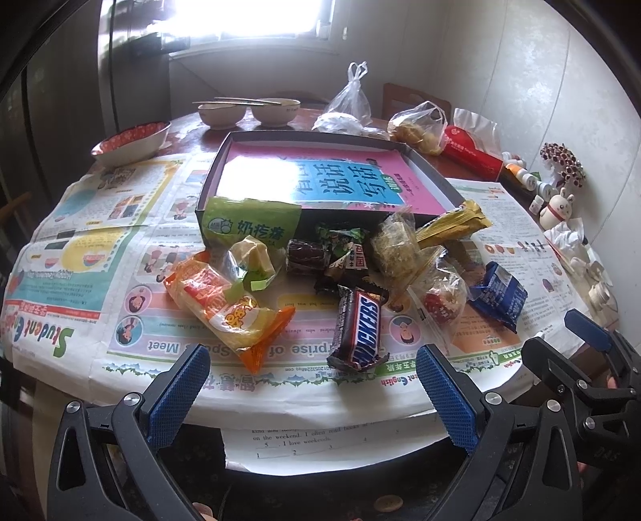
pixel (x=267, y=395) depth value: 13 cm
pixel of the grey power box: not in view
